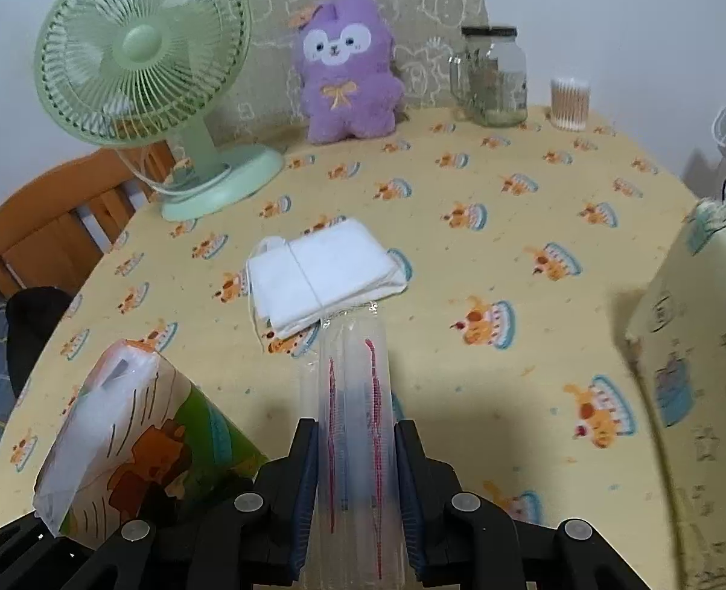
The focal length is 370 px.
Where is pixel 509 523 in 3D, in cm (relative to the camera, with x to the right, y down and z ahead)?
(3.2, 4.8, 6.4)

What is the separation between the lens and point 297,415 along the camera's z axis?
0.186 metres

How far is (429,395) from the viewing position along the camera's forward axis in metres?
0.181

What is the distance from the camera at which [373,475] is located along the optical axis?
0.098 meters

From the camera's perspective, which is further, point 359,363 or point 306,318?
point 306,318

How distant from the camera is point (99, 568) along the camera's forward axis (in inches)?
1.75

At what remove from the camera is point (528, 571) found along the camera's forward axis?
0.190 feet

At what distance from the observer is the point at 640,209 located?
0.265 metres

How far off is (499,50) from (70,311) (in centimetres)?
59.1

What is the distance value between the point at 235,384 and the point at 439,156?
31.6cm

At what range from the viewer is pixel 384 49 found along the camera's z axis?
0.411 m

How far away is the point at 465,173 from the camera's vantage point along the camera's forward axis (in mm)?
348

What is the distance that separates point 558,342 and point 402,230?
149 millimetres

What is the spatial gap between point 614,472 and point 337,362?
0.137 meters

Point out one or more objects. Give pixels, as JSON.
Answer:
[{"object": "clear plastic packet", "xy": [355, 432]}]

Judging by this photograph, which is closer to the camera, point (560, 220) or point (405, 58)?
point (560, 220)

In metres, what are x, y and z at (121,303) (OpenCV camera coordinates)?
(-0.231, 0.002, 0.305)

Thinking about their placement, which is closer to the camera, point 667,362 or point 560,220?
point 667,362
